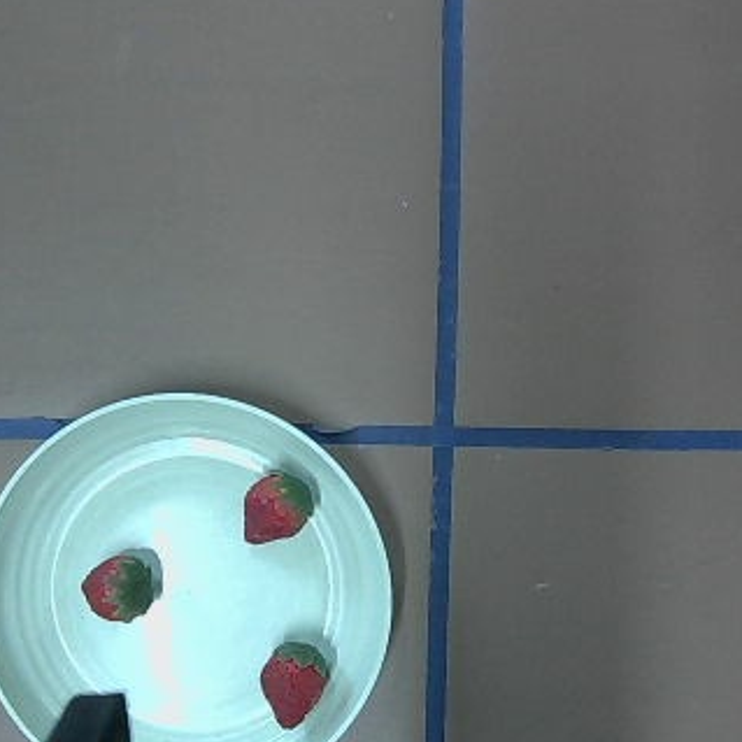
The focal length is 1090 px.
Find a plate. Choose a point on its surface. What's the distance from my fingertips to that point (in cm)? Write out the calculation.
Where the fingertips would meet: pixel (455, 714), depth ≈ 15.9 cm
Plate: pixel (154, 471), depth ≈ 52.8 cm
Forward = object depth − fingertip depth = 52.8 − 15.9 = 36.9 cm
Right of the fingertips ≈ -11.9 cm
Down from the fingertips ≈ -2.9 cm
Distance = √(forward² + right² + down²) = √(36.9² + (-11.9)² + (-2.9)²) = 38.9 cm
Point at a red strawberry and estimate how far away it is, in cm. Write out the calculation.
Position in the image: (294, 675)
Edges: (272, 707), (316, 650)
Span in pixels = √((316 − 272)² + (707 − 650)²) = 72 px
Physical span ≈ 3.4 cm
Depth = focal length × physical span / span in pixels = 1090 × 3.4 / 72 = 51.5 cm
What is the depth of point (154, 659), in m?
0.54
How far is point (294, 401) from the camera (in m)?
0.53
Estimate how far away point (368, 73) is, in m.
0.52
